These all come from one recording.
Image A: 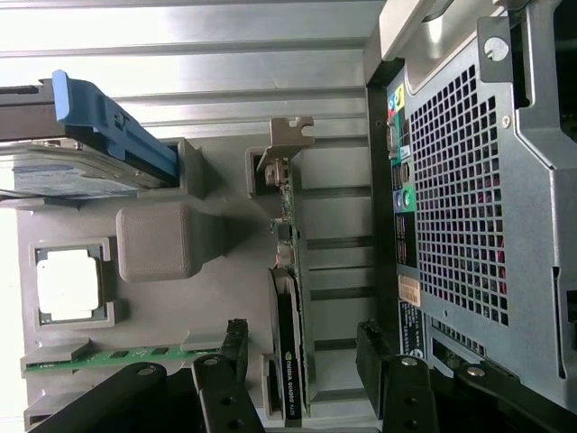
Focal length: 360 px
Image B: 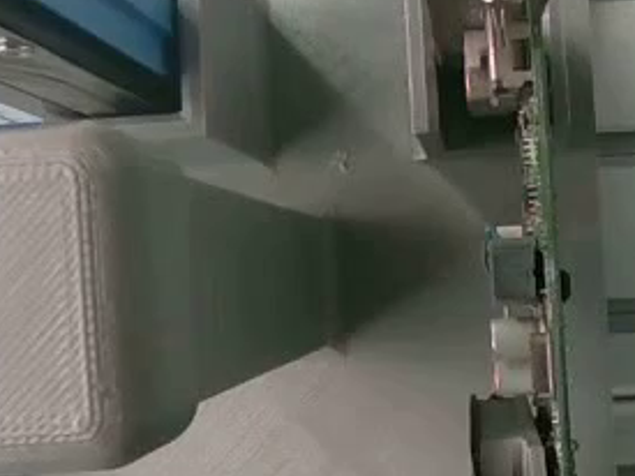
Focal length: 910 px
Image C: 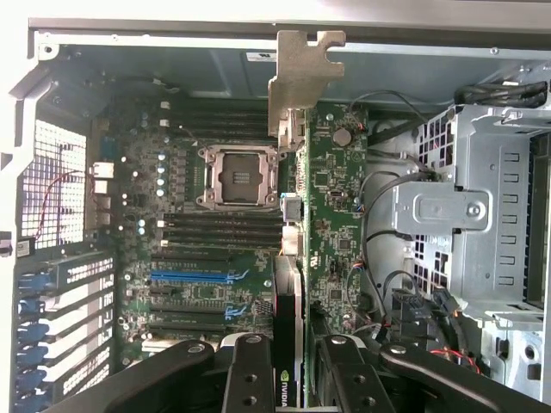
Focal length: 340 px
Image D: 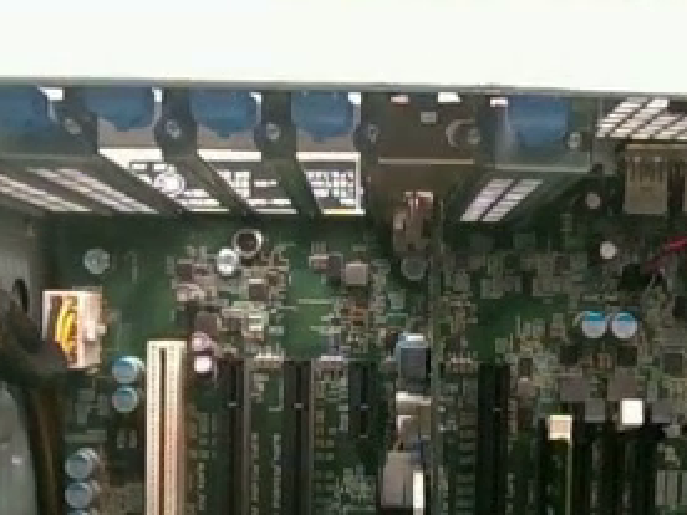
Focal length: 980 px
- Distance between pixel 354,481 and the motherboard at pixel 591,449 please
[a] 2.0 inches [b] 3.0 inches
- b
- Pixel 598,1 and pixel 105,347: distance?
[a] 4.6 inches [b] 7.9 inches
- b
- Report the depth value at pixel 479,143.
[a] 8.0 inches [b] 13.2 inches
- a
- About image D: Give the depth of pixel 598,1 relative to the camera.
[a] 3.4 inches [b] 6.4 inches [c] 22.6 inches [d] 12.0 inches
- b
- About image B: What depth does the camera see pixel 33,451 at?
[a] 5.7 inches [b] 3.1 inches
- b
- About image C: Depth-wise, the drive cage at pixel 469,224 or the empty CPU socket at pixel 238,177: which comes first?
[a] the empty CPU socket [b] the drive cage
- b
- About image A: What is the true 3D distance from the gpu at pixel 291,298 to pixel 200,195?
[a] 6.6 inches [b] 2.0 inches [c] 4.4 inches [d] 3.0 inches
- c
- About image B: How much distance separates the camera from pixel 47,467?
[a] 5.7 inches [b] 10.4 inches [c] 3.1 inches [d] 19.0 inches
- c
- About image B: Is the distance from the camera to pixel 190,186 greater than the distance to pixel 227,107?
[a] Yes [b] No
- b
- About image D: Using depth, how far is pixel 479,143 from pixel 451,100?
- 0.4 inches.
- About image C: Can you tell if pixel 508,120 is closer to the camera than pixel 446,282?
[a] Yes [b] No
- a
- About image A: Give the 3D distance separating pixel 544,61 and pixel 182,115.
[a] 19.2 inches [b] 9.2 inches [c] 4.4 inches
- b
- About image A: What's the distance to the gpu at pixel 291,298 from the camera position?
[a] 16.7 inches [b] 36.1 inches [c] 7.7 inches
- c
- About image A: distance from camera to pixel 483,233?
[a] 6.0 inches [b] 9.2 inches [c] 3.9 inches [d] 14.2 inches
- a
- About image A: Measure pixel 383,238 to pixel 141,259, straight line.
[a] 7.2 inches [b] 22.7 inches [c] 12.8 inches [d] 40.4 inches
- a
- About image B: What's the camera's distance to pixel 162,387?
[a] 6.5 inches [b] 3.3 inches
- b
